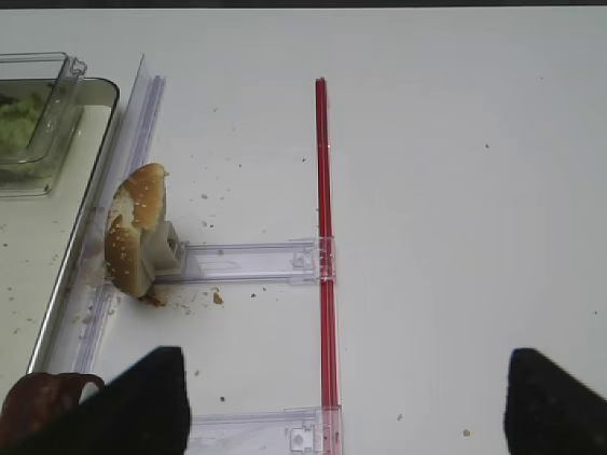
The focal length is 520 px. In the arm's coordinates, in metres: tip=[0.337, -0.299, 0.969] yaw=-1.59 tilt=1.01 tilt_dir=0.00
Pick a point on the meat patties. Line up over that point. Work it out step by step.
Meat patties: at (38, 400)
Where the gripper would land: below the image
Offset right in the image ≈ -0.163 m
Offset up in the image ≈ 0.053 m
Image right, in the arm's axes = (cos(yaw), sin(yaw)) = (cos(-1.59), sin(-1.59)) = (-0.019, -1.000)
Image up, in the arm's axes = (-sin(yaw), cos(yaw)) = (1.000, -0.019)
Move = offset right × image right + offset up × image up = -0.163 × (-0.019, -1.000) + 0.053 × (1.000, -0.019) = (0.056, 0.162) m
Target = tip + move = (0.337, -0.299) + (0.056, 0.162) = (0.393, -0.137) m
Distance to move = √(0.056² + 0.162²) = 0.171 m
Lined up to begin with (within 0.02 m)? 0.171 ≥ 0.02, so no
